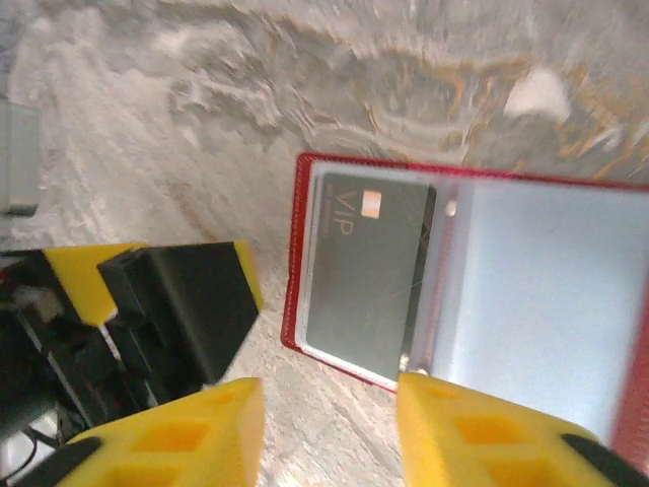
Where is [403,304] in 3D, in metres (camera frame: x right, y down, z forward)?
(0.035, 0.027, 0.179)

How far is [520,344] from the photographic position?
151mm

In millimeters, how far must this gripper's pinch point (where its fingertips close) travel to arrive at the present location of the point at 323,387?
124

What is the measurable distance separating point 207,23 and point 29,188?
0.15 metres

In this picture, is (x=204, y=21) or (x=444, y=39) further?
(x=204, y=21)

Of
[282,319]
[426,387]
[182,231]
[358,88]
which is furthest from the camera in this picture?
[182,231]

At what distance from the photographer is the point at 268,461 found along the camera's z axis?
0.24 metres

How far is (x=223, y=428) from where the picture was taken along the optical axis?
6.7 cm

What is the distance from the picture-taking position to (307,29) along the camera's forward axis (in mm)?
195

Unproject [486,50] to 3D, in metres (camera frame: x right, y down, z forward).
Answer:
(0.061, -0.073, 0.149)

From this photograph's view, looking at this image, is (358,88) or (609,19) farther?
(358,88)

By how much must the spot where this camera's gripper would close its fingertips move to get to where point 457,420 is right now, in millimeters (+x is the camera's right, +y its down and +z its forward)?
(22, -4, -23)

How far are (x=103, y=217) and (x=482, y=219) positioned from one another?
1.010 ft

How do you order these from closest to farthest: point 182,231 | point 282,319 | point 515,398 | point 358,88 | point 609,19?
point 609,19, point 515,398, point 358,88, point 282,319, point 182,231

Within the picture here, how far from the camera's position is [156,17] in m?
0.27

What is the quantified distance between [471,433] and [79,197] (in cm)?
38.7

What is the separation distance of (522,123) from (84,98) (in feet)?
1.14

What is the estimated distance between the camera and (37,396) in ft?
0.46

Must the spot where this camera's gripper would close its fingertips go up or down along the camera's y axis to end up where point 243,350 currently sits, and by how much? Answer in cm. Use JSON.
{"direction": "down", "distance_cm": 3.1}

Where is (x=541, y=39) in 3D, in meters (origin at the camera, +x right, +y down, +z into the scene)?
(0.076, -0.072, 0.138)

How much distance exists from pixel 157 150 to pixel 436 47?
0.20m

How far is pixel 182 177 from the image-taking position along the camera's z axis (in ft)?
0.87

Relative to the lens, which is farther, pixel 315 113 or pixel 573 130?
pixel 315 113

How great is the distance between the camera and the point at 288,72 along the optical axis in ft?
0.67

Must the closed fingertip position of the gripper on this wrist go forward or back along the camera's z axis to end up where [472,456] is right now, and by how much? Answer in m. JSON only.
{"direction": "back", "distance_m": 0.035}

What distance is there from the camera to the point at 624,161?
128 mm

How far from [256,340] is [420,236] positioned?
123 millimetres
